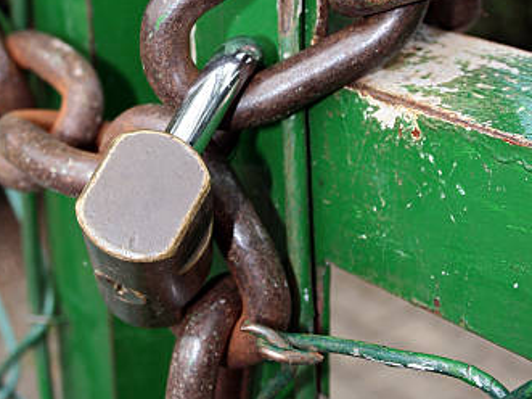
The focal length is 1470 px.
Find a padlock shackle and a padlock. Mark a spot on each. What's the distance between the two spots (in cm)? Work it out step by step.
Padlock shackle: at (214, 92), depth ≈ 33.1 cm
Padlock: at (163, 200), depth ≈ 32.1 cm
Gap in the image plane ≈ 2.6 cm
Depth gap = 33.1 - 32.1 = 1.0 cm
Distance = √(gap in the image plane² + depth gap²) = √(2.6² + 1.0²) = 2.8 cm
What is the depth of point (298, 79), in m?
0.333
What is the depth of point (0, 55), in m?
0.428
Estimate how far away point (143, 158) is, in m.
0.325
